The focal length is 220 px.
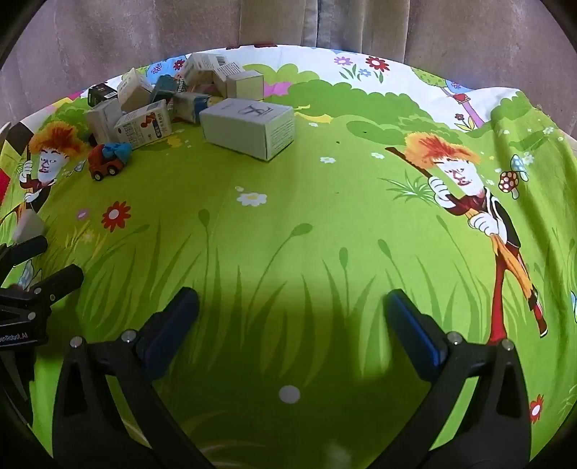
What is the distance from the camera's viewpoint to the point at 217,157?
18.9 centimetres

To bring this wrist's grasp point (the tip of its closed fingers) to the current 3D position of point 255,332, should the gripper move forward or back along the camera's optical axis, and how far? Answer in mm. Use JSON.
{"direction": "back", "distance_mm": 28}

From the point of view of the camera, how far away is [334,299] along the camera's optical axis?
11.2 cm

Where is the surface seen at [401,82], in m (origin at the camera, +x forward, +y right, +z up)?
(0.287, 0.187, 0.245)

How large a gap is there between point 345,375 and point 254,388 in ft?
0.144

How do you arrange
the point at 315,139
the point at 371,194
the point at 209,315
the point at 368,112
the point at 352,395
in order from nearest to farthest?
the point at 352,395 → the point at 209,315 → the point at 371,194 → the point at 315,139 → the point at 368,112

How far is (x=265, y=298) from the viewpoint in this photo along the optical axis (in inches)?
4.42

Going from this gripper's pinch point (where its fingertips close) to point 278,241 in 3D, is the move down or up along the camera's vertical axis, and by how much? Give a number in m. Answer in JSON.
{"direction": "up", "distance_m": 0.027}

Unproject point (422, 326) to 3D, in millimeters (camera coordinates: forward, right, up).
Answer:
(73, 54, -42)

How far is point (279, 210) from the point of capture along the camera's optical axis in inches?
5.84

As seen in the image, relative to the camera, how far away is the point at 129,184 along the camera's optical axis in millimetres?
172

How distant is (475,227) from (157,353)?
22.4 cm

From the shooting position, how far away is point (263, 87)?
261 mm

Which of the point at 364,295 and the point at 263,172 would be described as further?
the point at 263,172

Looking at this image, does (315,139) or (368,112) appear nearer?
(315,139)

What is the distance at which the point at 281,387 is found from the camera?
8.4cm

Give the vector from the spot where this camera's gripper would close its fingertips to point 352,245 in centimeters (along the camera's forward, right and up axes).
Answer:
(0.3, 3.6, 2.4)

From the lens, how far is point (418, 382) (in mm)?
80

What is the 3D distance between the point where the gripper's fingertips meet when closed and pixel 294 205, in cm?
5.5

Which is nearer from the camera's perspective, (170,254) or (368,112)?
(170,254)

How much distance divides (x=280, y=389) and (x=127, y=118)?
0.981 ft

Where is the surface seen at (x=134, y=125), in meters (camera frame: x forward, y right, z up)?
(0.190, -0.183, 0.117)

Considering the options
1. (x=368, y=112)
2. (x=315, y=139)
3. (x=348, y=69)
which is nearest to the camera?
(x=315, y=139)

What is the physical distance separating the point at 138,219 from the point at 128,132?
136 millimetres

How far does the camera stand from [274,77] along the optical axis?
29.7 centimetres

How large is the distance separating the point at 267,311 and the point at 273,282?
0.017m

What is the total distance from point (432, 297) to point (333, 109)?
243 mm
